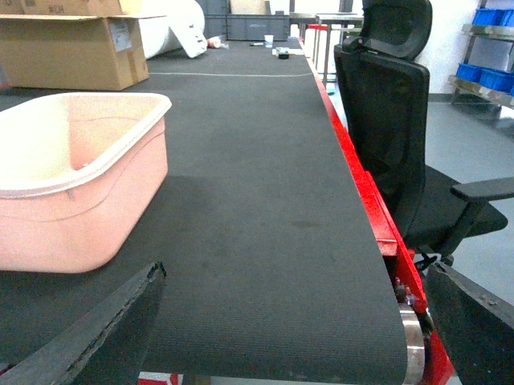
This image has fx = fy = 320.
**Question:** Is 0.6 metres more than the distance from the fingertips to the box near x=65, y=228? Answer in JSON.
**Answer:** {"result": true}

